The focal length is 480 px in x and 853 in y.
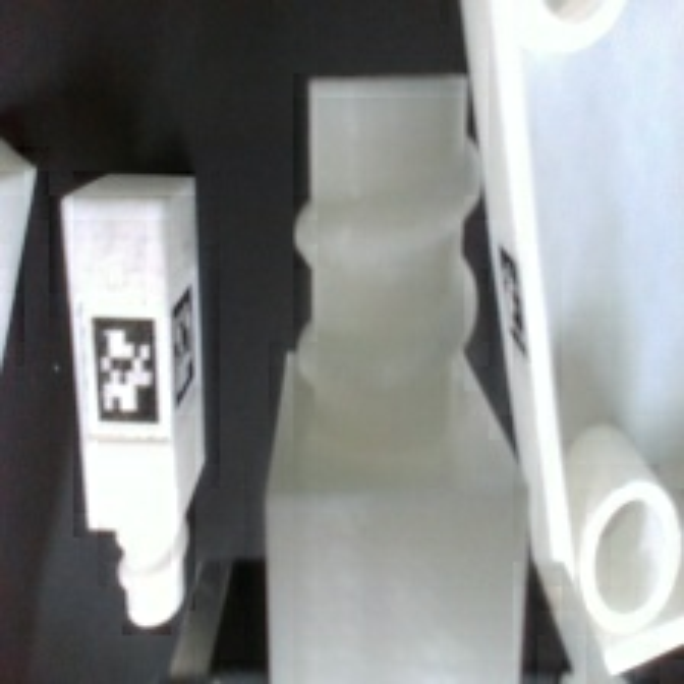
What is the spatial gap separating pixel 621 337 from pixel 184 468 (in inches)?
6.15

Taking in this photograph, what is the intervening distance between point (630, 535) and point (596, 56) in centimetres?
9.7

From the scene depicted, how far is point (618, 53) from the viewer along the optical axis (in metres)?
0.16

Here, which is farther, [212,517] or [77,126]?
[212,517]

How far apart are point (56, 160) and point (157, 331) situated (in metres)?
0.06

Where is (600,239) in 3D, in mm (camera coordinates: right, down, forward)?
(89, -19, 170)

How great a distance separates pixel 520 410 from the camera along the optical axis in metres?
0.17

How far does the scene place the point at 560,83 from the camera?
6.33 inches

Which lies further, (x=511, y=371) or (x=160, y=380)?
(x=511, y=371)

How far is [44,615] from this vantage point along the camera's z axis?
19.6 centimetres

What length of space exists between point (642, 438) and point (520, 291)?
73 millimetres

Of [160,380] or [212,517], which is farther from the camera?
[212,517]

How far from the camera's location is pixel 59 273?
0.17 m

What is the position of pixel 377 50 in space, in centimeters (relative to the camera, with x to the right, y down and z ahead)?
(1.0, -5.3, 16.0)

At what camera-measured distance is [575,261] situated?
0.17 m

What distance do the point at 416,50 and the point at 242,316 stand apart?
0.08 metres

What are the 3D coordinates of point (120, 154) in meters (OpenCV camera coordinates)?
(-0.077, -0.035, 0.166)

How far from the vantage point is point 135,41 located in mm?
159

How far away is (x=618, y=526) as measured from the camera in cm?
18.3

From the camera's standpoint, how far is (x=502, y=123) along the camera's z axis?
141 millimetres
